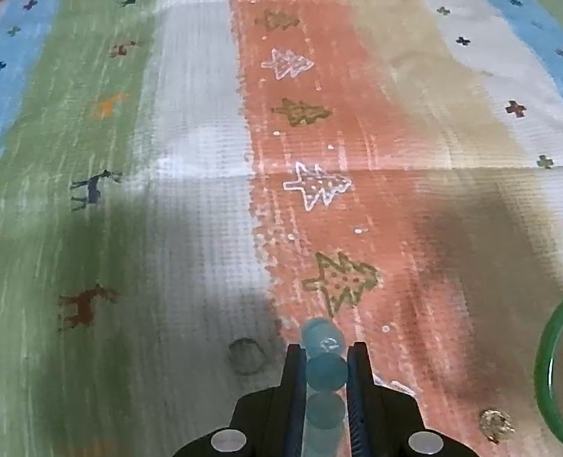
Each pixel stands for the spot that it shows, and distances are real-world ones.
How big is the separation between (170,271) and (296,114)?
14.7 cm

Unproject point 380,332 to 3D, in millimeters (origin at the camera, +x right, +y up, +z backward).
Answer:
(51, -55, -222)

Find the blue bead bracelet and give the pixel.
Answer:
(323, 375)

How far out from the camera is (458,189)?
282 mm

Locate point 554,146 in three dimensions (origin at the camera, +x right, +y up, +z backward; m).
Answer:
(0.228, 0.073, -0.316)

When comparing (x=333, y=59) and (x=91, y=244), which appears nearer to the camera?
(x=91, y=244)

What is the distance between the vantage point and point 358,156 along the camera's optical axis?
0.951 feet

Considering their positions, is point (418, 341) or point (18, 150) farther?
point (18, 150)

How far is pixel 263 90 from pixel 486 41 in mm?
258

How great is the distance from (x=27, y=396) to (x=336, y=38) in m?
0.364

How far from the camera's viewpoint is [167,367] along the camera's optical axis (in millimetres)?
204

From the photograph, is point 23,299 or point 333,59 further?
point 333,59

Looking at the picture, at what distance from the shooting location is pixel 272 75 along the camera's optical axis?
333 millimetres

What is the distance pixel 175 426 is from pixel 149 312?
0.201 feet

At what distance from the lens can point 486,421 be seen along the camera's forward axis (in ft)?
0.641

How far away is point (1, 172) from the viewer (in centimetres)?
26.6

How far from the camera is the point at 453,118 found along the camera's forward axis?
1.057ft

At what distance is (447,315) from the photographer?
229 millimetres
